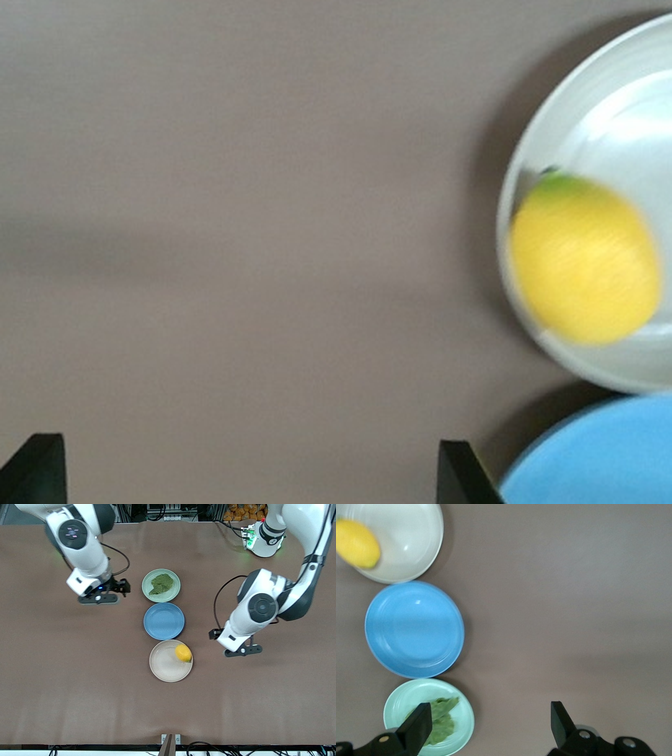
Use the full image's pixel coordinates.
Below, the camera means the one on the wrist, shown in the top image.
Query: Could you tell me whether the lemon seen at (585, 261) would fit into a gap 100 mm wide? True or false?
Result: True
